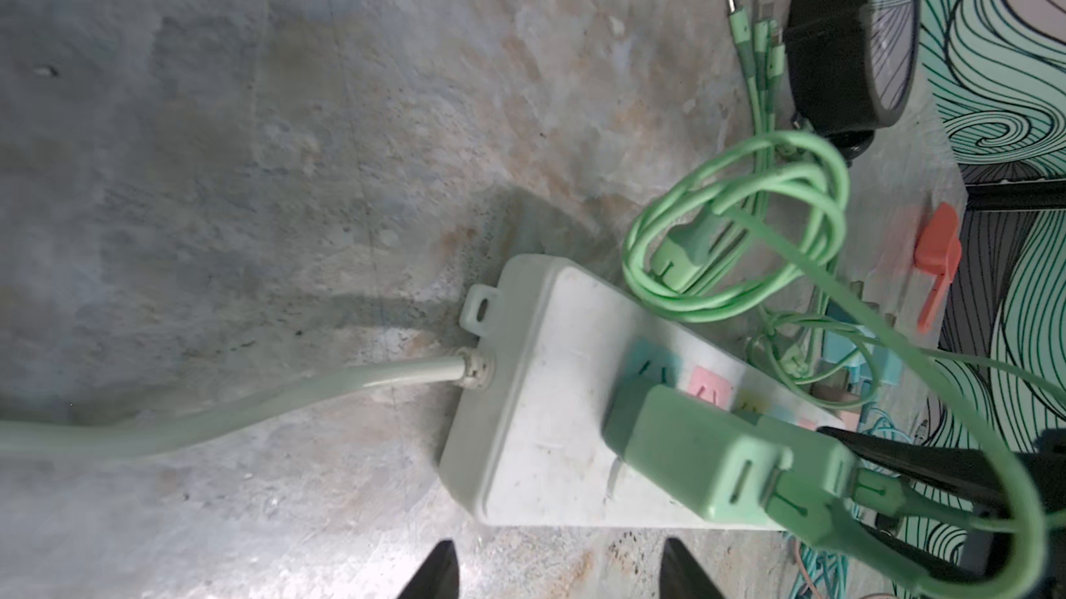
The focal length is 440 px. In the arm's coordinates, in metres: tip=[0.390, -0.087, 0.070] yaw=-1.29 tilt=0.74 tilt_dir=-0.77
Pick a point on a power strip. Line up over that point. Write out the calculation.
Power strip: at (567, 335)
Going straight down, the gripper lands at: (468, 487)
Offset right in the image ≈ 0.031 m
Offset up in the image ≈ 0.039 m
Image right, in the arm's axes = (cos(yaw), sin(yaw)) = (cos(-1.29), sin(-1.29)) = (0.277, -0.961)
Image up, in the arm's axes = (-sin(yaw), cos(yaw)) = (0.961, 0.277)
Move = offset right · image right + offset up · image up = 0.031 · (0.277, -0.961) + 0.039 · (0.961, 0.277) = (0.046, -0.019) m
New position = tip + move = (0.390, -0.087) + (0.046, -0.019) = (0.436, -0.106) m
Length of the move = √(0.046² + (-0.019)²) = 0.050 m
Lined up to begin with (within 0.02 m)? 0.050 ≥ 0.02, so no
